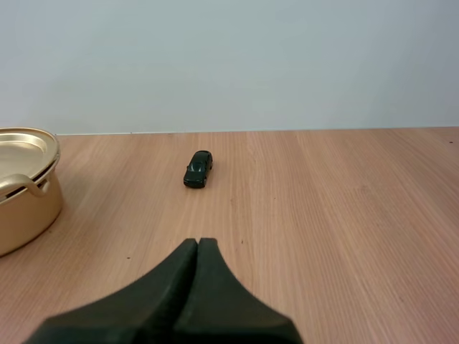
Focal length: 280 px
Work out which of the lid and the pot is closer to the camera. The pot.
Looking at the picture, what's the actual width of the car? About 2.9 cm.
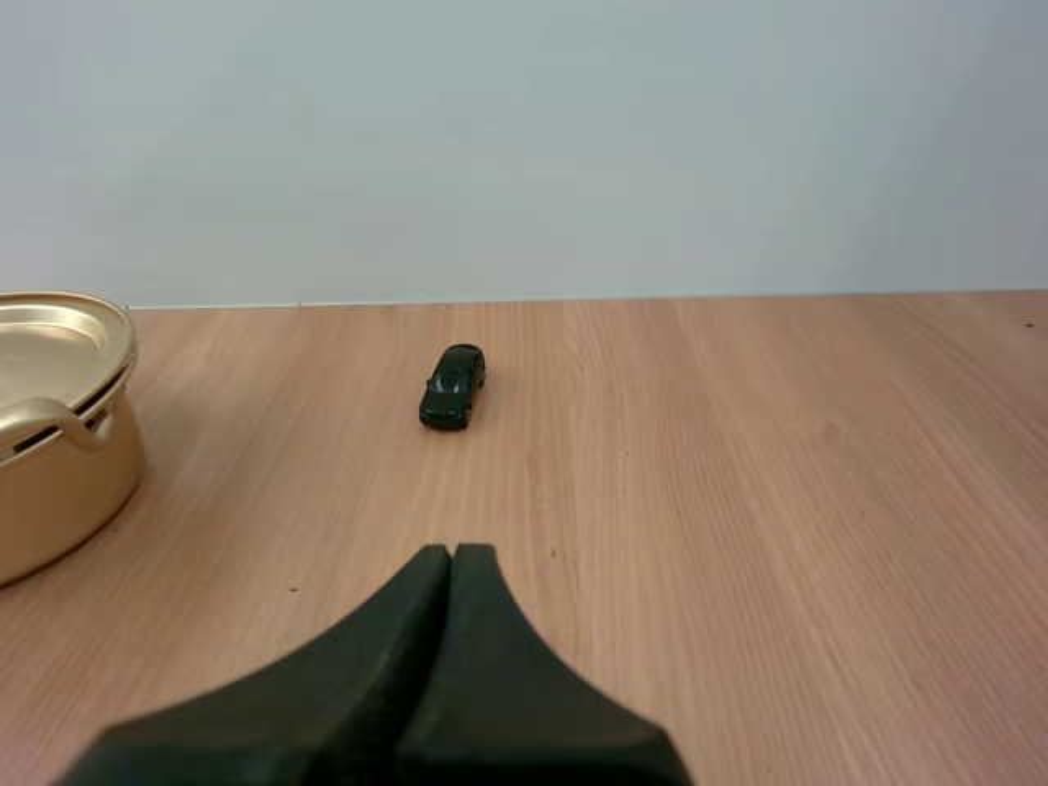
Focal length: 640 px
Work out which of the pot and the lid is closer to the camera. The pot.
